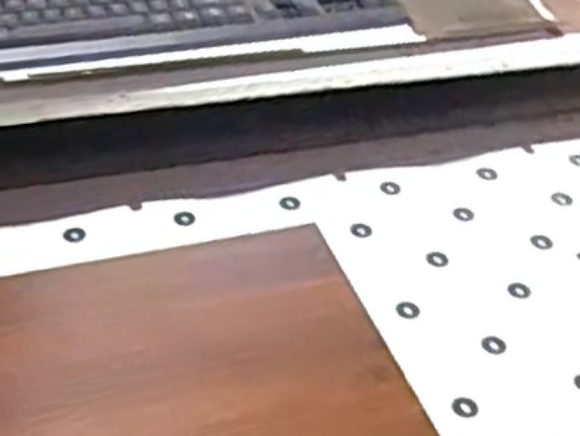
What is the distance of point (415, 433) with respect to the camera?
0.606m

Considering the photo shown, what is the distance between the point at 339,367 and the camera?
0.640 m

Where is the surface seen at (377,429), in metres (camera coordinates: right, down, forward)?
(0.051, 0.127, 0.610)

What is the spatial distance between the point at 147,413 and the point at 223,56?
13.54 inches

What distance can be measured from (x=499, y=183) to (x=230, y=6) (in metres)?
0.298

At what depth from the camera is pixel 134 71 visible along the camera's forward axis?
0.809 m

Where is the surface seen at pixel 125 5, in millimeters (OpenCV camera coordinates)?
(-141, -183, 811)

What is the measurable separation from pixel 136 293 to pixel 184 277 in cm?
3.6

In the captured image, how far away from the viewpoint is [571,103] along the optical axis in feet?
4.451

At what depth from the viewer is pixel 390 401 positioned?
62.6 cm

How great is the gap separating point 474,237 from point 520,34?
18.5 centimetres

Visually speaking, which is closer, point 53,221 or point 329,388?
point 329,388

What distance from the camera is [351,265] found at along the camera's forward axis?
835 mm

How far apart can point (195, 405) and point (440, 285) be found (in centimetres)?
29.1

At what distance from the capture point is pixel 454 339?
0.783 metres

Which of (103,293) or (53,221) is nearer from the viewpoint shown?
(103,293)

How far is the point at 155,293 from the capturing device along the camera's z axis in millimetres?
679

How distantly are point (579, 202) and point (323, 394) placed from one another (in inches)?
15.20

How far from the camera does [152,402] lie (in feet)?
1.998

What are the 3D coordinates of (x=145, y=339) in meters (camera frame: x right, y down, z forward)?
(-0.097, 0.080, 0.643)
